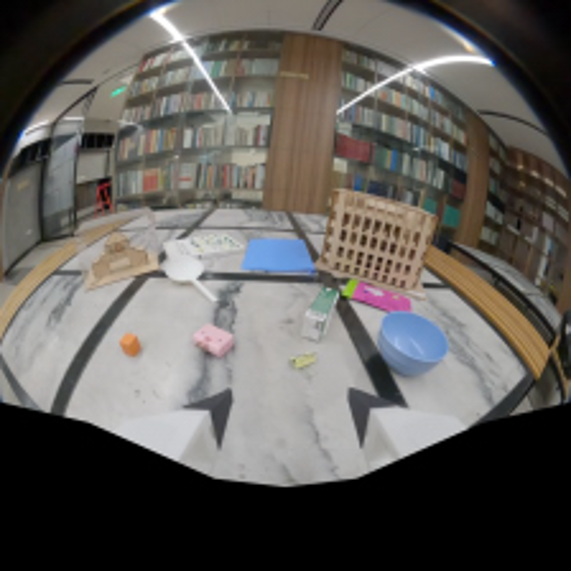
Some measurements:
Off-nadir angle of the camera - 62°
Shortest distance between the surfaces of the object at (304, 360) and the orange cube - 27.4 cm
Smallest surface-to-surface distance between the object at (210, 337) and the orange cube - 10.8 cm
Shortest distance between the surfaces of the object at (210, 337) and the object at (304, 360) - 10.6 cm
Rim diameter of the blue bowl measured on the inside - 14.0 cm
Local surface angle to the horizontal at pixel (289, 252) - 3°
